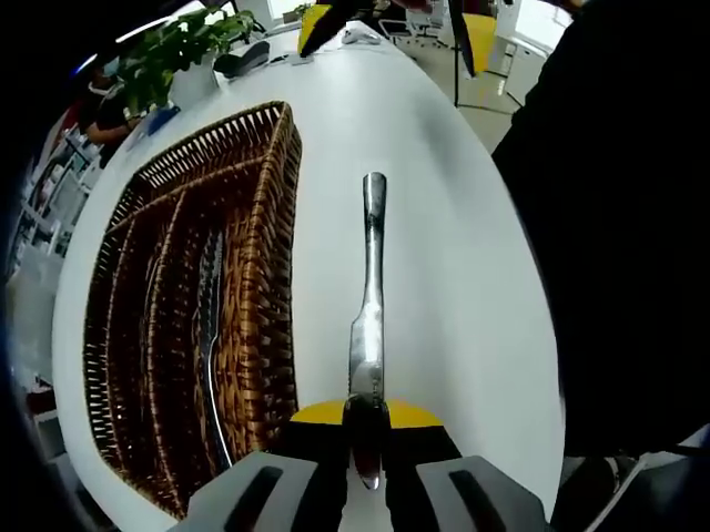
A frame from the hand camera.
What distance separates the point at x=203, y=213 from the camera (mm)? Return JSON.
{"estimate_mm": 158}
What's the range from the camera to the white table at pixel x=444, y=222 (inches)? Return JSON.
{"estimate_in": 6.6}
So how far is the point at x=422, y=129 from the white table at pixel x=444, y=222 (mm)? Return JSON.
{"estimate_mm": 128}
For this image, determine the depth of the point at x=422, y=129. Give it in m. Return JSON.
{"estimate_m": 0.206}
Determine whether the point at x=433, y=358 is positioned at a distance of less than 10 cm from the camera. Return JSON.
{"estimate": false}
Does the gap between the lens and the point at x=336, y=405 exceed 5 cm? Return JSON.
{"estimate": true}
